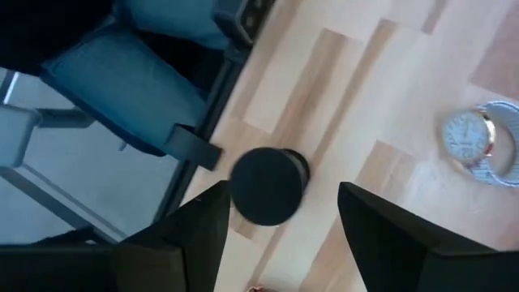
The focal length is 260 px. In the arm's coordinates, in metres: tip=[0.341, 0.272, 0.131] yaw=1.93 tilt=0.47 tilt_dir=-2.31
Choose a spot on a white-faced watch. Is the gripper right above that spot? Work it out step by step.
White-faced watch: pixel (472, 135)
Where the gripper would land: (294, 185)
Error right in the picture ≈ 0.122 m
Error up in the picture ≈ 0.032 m
Picture right, in the arm's axes = (cos(yaw), sin(yaw)) = (cos(1.93), sin(1.93)) = (-0.352, 0.936)
Picture up, in the arm's axes = (-sin(yaw), cos(yaw)) = (-0.936, -0.352)
Move = error right · picture right + error up · picture up = 0.122 · (-0.352, 0.936) + 0.032 · (-0.936, -0.352) = (-0.073, 0.103) m
Goal = tip + move = (0.341, 0.272) + (-0.073, 0.103) = (0.268, 0.375) m
Length of the move = √((-0.073)² + 0.103²) = 0.126 m
Lined up (within 0.02 m)? 0.126 ≥ 0.02, so no
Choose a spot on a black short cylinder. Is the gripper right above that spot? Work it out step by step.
Black short cylinder: pixel (268, 186)
Where the gripper would land: (294, 185)
Error right in the picture ≈ -0.015 m
Error up in the picture ≈ -0.001 m
Picture right, in the arm's axes = (cos(yaw), sin(yaw)) = (cos(1.93), sin(1.93)) = (-0.352, 0.936)
Picture up, in the arm's axes = (-sin(yaw), cos(yaw)) = (-0.936, -0.352)
Move = error right · picture right + error up · picture up = -0.015 · (-0.352, 0.936) + (-0.001) · (-0.936, -0.352) = (0.006, -0.014) m
Goal = tip + move = (0.341, 0.272) + (0.006, -0.014) = (0.347, 0.258) m
Length of the move = √(0.006² + (-0.014)²) = 0.015 m
Lined up (within 0.02 m)? 0.015 < 0.02, so yes
